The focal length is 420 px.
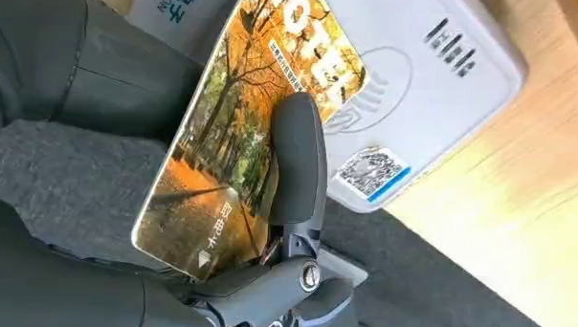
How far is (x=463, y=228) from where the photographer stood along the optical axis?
9.45 inches

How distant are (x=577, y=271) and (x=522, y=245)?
61mm

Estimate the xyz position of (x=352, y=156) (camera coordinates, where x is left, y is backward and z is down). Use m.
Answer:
(-0.023, -0.157, -0.003)

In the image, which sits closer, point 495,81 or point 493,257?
point 495,81

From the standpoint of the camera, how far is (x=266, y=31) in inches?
4.53

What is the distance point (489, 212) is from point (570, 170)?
4.5 cm

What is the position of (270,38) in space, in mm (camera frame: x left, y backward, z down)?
(5, -117, -35)

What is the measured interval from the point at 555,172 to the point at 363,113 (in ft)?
0.46

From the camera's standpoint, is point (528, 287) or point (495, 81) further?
point (528, 287)

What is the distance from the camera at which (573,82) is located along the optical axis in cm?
19.1

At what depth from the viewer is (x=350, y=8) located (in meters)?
0.12

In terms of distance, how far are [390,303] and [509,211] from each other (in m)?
1.58

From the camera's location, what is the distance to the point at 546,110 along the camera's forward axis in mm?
198

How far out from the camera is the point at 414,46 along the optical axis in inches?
5.29

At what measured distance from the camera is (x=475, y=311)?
1.81 metres

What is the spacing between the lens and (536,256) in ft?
0.87

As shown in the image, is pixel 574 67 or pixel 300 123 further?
pixel 574 67
